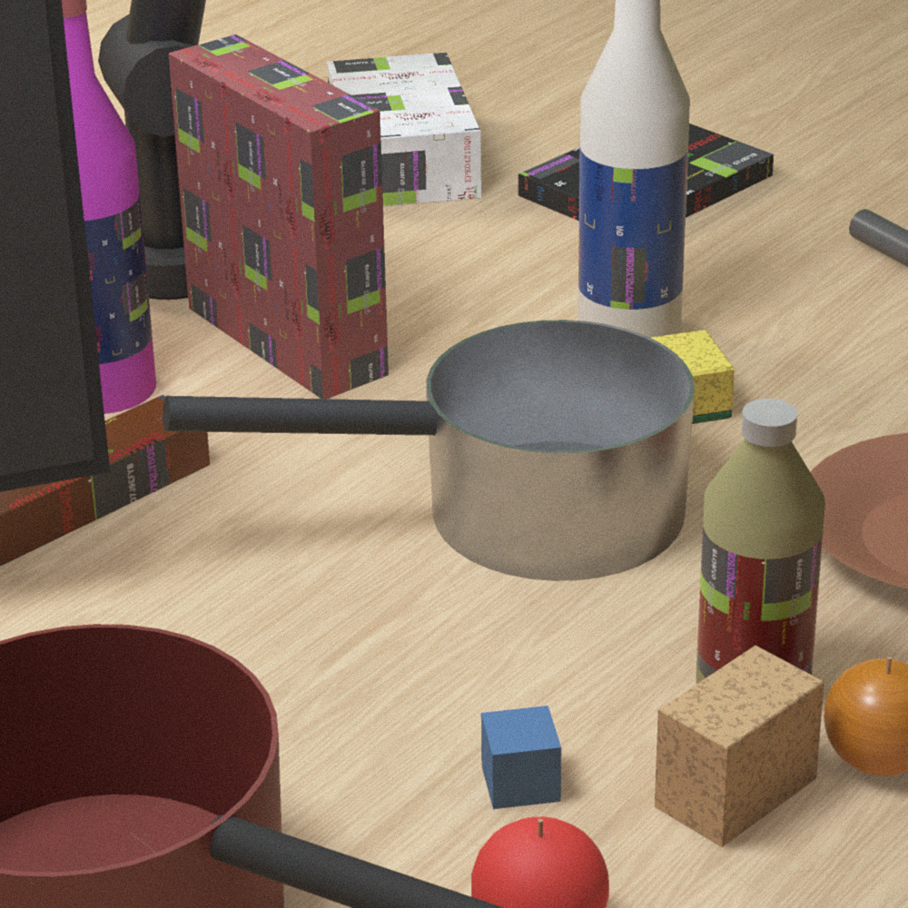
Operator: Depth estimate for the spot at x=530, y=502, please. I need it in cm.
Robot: 149 centimeters
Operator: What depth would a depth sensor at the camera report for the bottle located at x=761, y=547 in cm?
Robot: 134 centimeters
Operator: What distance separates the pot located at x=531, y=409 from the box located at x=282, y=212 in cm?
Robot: 22 centimeters
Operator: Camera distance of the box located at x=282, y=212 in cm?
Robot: 167 centimeters
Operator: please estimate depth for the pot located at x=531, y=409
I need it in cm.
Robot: 164 centimeters
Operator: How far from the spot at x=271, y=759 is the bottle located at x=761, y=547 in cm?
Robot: 31 centimeters
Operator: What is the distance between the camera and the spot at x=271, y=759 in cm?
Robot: 119 centimeters
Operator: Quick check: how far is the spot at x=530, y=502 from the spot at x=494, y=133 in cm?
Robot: 68 centimeters
